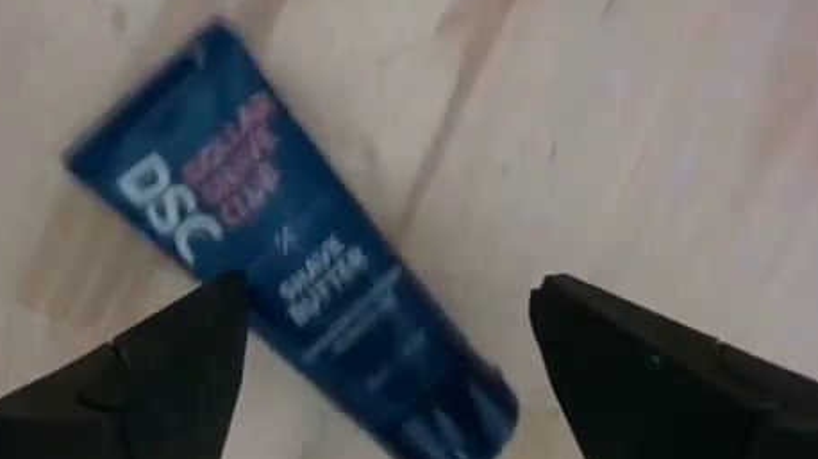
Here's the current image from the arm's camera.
the dark blue tube at (293, 272) lateral offset from the jaws: Left: 0.018 m
camera-to-dark blue tube at (293, 272) distance: 0.111 m
